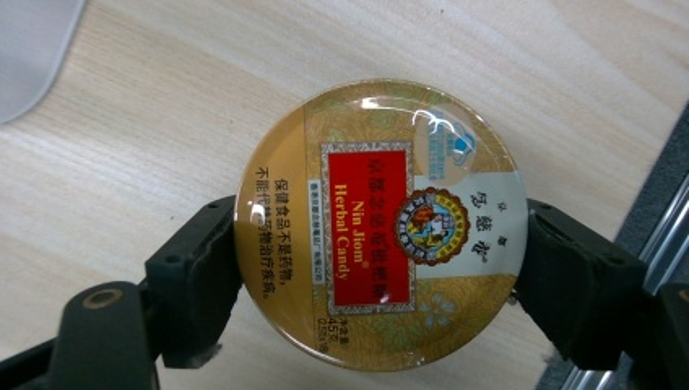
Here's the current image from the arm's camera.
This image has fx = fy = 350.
More than 0.9 inches wide: is that true of the round tin? -> yep
